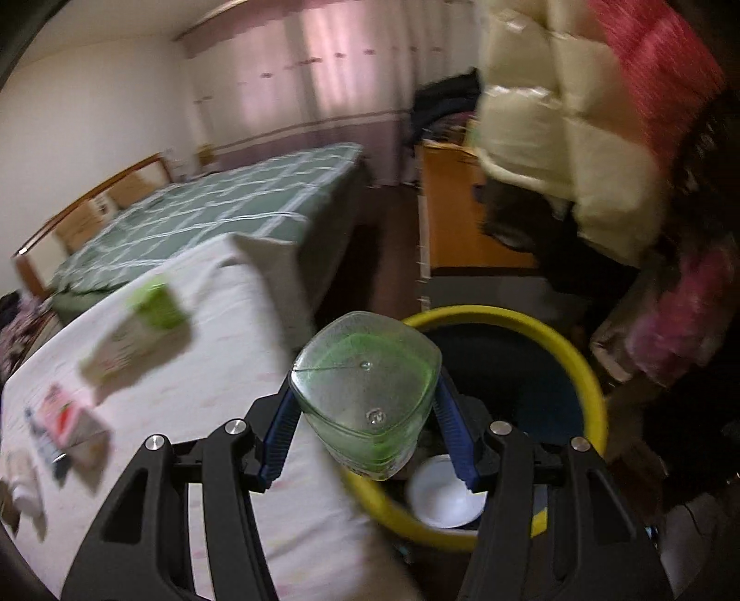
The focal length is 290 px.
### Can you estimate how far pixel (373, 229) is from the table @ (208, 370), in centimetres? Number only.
207.9

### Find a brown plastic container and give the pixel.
can't see any brown plastic container

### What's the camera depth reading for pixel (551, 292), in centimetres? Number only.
54.8

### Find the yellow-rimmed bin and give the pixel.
(585, 370)

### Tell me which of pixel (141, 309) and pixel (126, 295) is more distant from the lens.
pixel (126, 295)

